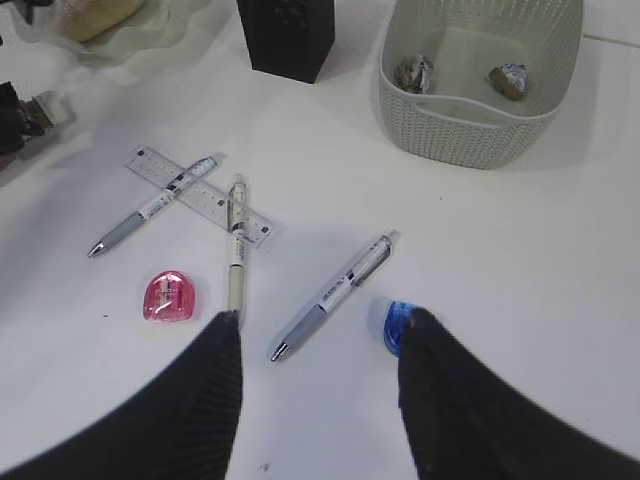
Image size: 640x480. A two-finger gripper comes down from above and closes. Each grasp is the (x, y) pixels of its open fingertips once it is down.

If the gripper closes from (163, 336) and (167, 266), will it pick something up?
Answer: Yes

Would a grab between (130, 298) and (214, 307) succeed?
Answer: Yes

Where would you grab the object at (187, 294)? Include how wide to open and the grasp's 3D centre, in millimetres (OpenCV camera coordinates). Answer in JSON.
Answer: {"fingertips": [[138, 299], [207, 299]], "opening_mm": 58, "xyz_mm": [-123, 65, 408]}

